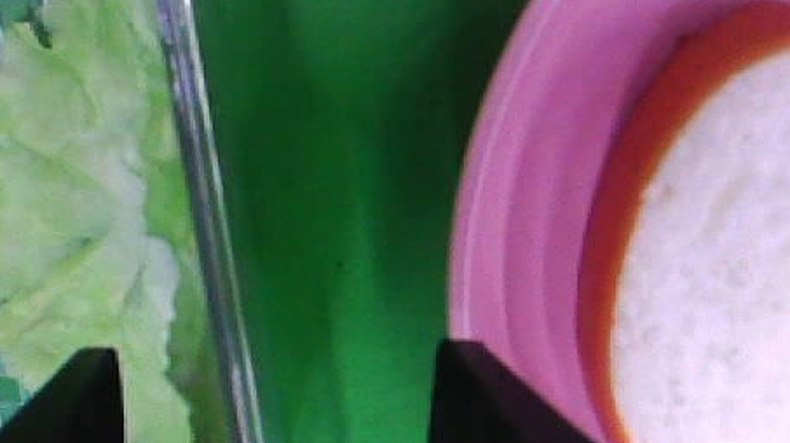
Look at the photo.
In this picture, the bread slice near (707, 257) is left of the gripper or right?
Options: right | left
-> right
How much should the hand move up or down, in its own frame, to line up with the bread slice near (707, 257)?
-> 1 centimeter up
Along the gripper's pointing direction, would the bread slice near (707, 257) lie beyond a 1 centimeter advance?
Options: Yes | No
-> Yes
